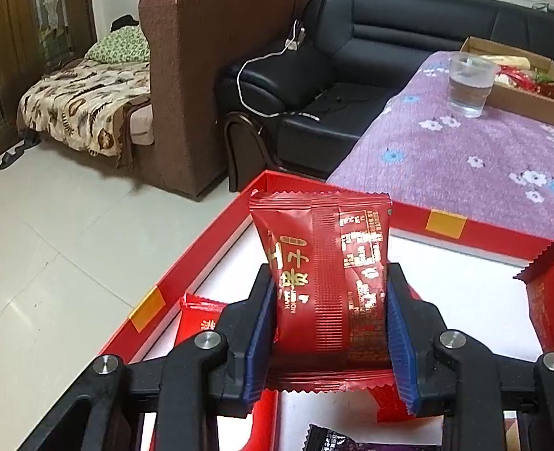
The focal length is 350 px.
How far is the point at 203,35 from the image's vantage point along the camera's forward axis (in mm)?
1084

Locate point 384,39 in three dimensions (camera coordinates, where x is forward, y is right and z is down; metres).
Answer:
(1.312, 0.448, -0.802)

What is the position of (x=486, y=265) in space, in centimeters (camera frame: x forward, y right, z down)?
(20.4, 13.7, 3.0)

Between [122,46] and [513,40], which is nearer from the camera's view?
[513,40]

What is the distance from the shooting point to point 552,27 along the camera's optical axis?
0.963 meters

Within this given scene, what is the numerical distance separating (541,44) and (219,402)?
64.33 inches

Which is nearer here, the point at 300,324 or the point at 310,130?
the point at 300,324

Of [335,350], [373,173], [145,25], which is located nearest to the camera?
[335,350]

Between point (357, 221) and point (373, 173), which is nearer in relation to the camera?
point (357, 221)

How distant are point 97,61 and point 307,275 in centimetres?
257.6

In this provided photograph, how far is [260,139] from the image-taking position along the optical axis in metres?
1.290

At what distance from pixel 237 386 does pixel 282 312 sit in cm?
3.7

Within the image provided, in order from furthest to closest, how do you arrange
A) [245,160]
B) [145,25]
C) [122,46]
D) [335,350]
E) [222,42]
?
[122,46] → [245,160] → [222,42] → [145,25] → [335,350]

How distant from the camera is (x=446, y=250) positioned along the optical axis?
0.710 feet

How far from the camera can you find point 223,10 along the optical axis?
1093mm

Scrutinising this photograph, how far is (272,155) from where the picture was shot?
51.93 inches

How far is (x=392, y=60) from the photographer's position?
4.189ft

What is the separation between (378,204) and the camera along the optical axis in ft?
0.381

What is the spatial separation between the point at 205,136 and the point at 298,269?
131.5 cm

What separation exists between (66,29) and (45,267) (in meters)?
2.159

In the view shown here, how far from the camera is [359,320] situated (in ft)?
0.341

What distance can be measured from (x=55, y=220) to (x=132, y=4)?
72.38 inches

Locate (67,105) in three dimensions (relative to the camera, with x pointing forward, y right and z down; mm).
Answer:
(1554, -1141, -586)
